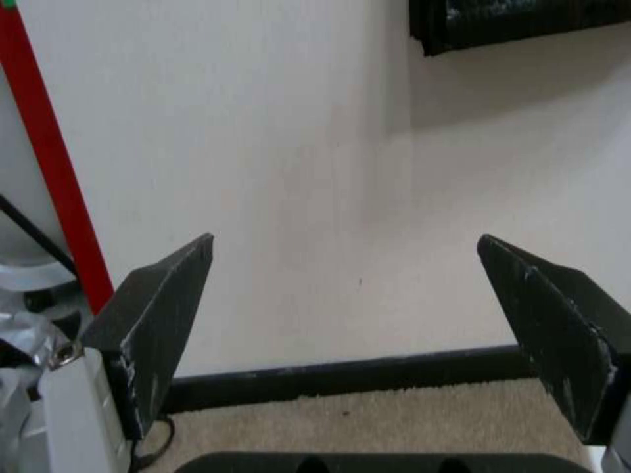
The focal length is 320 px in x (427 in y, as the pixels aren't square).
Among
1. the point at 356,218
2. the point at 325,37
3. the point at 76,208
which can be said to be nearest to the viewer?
the point at 325,37

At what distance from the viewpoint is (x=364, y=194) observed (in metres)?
0.427

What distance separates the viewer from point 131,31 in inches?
13.96

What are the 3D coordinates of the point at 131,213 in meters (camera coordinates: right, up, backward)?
(-0.250, 0.023, -0.430)

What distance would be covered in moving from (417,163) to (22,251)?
2.790 feet

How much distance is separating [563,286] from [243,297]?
435 millimetres

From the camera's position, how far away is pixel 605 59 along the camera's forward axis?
37.8 centimetres

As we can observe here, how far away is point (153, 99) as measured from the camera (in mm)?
380

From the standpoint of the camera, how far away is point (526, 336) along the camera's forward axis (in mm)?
96

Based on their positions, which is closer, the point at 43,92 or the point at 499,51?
the point at 499,51

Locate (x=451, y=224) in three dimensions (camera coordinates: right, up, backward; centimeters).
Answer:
(18.6, 1.2, -44.7)

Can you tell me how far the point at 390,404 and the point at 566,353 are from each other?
1.580ft

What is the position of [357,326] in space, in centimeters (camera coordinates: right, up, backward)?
(6.2, -10.6, -50.3)

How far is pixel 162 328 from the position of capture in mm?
84

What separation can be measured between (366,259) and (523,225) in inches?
8.77

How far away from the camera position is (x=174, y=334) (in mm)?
91

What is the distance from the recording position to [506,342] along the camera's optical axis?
1.721 feet

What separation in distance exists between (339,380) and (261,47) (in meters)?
0.391

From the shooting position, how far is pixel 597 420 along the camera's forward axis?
0.072m

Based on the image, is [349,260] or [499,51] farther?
[349,260]

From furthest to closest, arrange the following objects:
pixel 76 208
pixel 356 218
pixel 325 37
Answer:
pixel 76 208, pixel 356 218, pixel 325 37

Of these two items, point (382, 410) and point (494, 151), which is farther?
point (382, 410)

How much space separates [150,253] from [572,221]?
0.595 m
